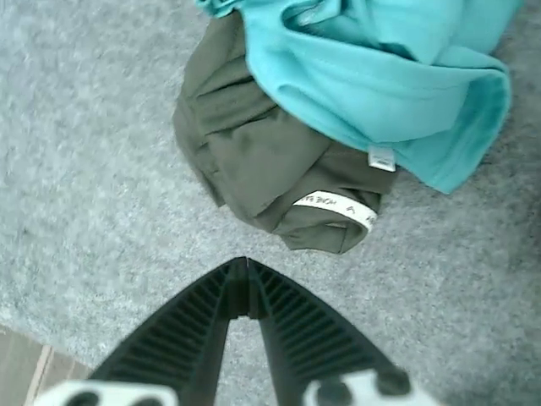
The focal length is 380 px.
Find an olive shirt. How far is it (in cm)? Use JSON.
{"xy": [263, 161], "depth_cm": 20.5}
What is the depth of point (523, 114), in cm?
21.8
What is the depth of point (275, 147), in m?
0.202
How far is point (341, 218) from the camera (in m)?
0.222
